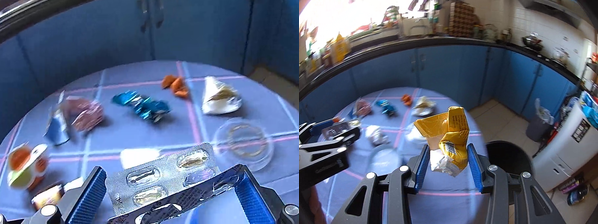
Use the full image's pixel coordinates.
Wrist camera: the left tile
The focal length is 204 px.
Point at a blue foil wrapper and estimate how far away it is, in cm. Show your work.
Pixel: (144, 105)
Edge pixels: (114, 95), (164, 114)
Span in the image = √((164 − 114)² + (114 − 95)²) = 53 px
Actual span ≈ 8.4 cm
Depth = focal length × actual span ÷ span in the image = 204 × 8.4 ÷ 53 = 32.3 cm
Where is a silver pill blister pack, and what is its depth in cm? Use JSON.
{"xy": [167, 188], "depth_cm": 11.6}
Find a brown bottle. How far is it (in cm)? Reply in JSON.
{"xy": [49, 196], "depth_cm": 18.1}
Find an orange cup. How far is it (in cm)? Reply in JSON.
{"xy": [26, 168], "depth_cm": 21.5}
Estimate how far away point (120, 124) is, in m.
0.307
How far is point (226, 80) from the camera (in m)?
0.374
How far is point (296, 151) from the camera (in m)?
0.256
